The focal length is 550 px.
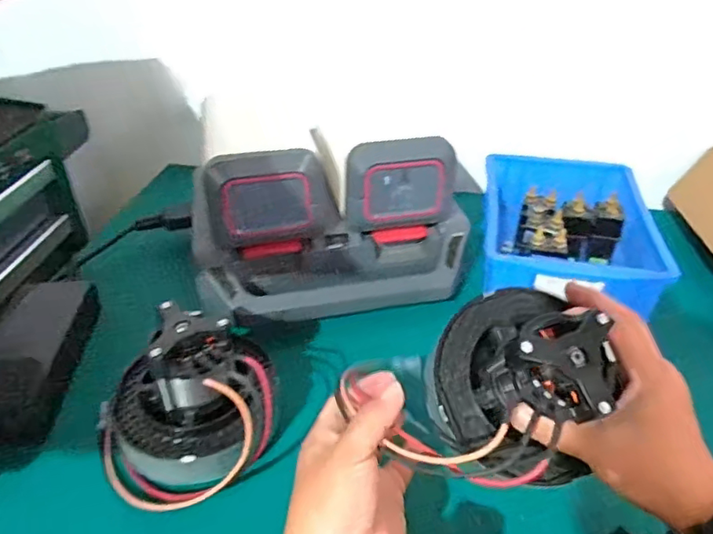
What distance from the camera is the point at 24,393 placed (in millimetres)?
483

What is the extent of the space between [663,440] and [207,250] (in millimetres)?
402

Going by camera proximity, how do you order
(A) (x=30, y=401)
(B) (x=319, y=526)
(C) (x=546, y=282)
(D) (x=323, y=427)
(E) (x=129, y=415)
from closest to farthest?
(B) (x=319, y=526) → (D) (x=323, y=427) → (E) (x=129, y=415) → (A) (x=30, y=401) → (C) (x=546, y=282)

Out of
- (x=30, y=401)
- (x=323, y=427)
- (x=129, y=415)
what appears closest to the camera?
(x=323, y=427)

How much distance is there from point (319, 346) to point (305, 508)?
25.6 cm

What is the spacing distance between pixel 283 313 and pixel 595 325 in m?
0.300

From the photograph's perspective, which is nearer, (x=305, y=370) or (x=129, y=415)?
(x=129, y=415)

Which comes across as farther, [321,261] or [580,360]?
[321,261]

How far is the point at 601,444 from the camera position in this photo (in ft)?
0.995

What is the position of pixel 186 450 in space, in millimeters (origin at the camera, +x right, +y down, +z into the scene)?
(-121, 130, 391)

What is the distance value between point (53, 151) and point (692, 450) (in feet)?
2.386

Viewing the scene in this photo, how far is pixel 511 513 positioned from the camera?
0.395 m

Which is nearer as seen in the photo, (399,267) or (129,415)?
(129,415)

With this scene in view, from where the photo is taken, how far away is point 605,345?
31.7cm

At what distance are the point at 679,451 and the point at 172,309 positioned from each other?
342 mm

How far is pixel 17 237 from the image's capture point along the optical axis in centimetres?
64.7

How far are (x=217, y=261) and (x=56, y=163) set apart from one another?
0.330m

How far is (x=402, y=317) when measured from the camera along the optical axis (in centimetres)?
57.7

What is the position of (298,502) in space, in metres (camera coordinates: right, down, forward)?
(-0.030, 0.124, 0.289)

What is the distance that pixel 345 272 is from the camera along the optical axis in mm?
567

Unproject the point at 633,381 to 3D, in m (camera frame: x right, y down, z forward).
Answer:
(0.155, 0.064, 0.309)

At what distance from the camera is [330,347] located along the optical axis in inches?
21.20

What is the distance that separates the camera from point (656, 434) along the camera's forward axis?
0.974 feet
